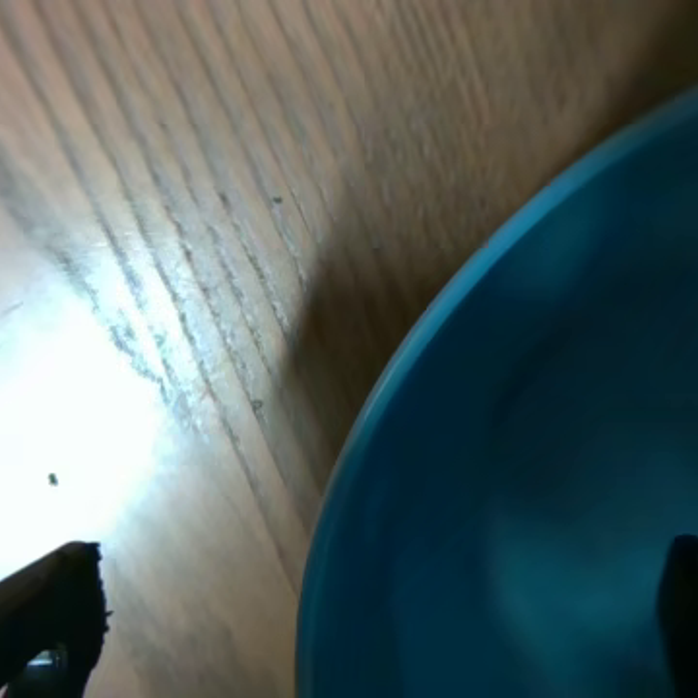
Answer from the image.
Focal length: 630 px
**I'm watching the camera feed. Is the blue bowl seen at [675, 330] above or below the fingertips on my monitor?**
The blue bowl seen at [675, 330] appears above the fingertips in the photo.

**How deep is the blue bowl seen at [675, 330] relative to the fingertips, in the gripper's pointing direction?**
Around 0.056 meters to go.

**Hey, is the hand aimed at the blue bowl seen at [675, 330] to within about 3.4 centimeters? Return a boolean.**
False

